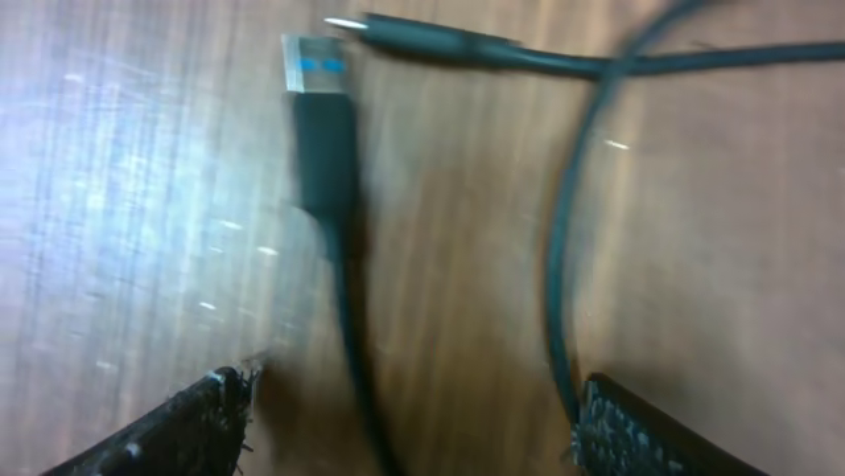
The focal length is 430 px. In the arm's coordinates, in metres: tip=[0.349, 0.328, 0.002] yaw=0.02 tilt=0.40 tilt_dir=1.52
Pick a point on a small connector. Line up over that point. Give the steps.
Small connector: at (314, 64)
Where the gripper would land: (416, 376)
Offset right in the image ≈ -0.025 m
Offset up in the image ≈ 0.075 m
Image right, in the arm's axes = (cos(yaw), sin(yaw)) = (cos(0.02), sin(0.02)) = (1.000, 0.020)
Image up, in the arm's axes = (-sin(yaw), cos(yaw)) = (-0.020, 1.000)
Move = offset right × image right + offset up × image up = -0.025 × (1.000, 0.020) + 0.075 × (-0.020, 1.000) = (-0.027, 0.074) m
Target = tip + move = (0.349, 0.328) + (-0.027, 0.074) = (0.322, 0.402) m
Distance to move = √((-0.027)² + 0.074²) = 0.079 m
Already lined up (within 0.02 m)? 0.079 ≥ 0.02, so no
